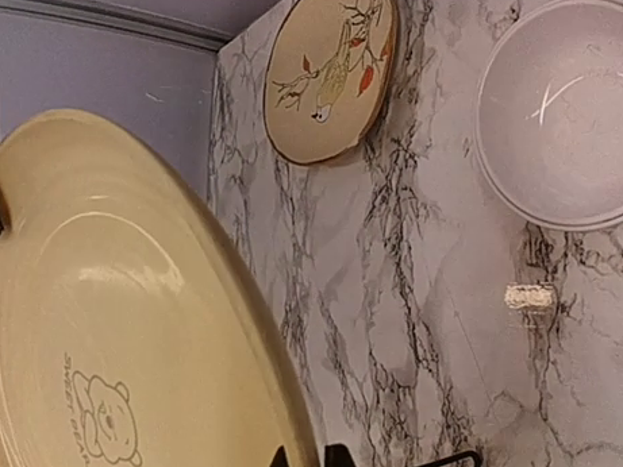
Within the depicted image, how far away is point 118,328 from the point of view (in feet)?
0.426

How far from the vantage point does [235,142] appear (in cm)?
59.7

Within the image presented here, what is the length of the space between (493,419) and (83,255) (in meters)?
0.266

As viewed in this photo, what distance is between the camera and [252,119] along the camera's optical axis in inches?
22.14

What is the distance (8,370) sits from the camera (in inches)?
6.54

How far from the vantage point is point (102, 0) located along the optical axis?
22.34 inches

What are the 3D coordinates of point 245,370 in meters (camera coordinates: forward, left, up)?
(0.102, 0.015, -0.032)

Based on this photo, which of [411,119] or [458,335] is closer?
[458,335]

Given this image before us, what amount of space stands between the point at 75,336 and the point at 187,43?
25.33 inches

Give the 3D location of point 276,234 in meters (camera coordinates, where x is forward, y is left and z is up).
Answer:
(0.500, 0.038, -0.001)

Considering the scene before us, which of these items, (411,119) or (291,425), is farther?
(411,119)

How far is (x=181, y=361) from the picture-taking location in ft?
0.378

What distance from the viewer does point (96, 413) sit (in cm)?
13.8

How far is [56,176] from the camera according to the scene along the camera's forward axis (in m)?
0.133

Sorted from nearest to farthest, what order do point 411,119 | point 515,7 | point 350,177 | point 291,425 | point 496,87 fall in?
point 291,425 → point 496,87 → point 515,7 → point 411,119 → point 350,177

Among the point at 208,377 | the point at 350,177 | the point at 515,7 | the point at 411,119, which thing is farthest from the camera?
the point at 350,177

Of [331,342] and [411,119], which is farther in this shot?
[331,342]

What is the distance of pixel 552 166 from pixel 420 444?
0.225 meters

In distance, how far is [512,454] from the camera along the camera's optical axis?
256 millimetres

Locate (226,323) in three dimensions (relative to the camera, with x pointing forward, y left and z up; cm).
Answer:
(10.5, 2.0, -2.1)

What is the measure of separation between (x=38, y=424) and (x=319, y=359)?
29.9cm

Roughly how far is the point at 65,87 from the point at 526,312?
63.1 cm
